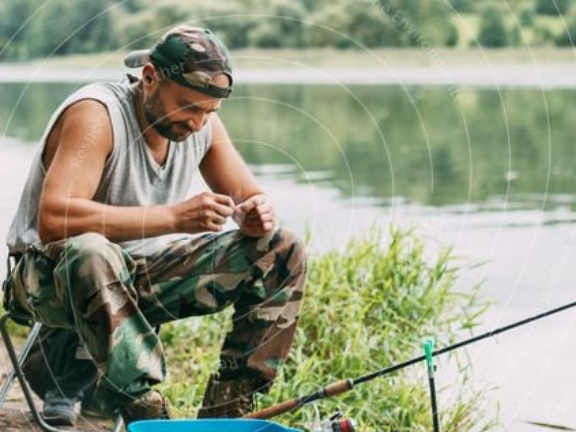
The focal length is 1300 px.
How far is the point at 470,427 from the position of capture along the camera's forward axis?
416cm

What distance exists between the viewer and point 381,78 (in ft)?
26.8

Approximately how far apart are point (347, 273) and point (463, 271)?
0.44 meters

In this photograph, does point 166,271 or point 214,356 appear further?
point 214,356

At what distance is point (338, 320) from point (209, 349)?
495mm

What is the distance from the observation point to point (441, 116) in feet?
34.6

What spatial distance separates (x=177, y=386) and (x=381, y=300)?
830mm

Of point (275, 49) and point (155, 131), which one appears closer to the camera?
point (155, 131)

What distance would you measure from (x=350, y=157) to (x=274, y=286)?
13.8 feet

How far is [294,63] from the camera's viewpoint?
4.53 meters

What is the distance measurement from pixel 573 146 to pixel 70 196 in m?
6.93

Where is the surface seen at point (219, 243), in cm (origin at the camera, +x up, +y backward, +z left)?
(-7, -343, 18)

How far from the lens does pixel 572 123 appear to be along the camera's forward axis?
412 inches

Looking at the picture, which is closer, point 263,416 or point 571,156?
point 263,416

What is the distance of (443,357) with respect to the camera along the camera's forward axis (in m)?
4.46

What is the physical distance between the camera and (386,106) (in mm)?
10392

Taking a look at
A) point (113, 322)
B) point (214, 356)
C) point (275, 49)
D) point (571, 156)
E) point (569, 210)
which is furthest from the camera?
point (571, 156)

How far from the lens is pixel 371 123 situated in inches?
369

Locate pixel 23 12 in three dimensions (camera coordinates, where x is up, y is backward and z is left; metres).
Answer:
(0.89, -5.66, 1.16)

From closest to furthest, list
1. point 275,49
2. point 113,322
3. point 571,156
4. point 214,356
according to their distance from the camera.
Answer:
point 113,322
point 214,356
point 275,49
point 571,156

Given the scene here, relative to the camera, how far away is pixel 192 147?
3.47 m

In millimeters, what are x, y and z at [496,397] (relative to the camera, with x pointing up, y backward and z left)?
(-601, -4313, -691)

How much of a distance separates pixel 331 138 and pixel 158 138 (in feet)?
12.9
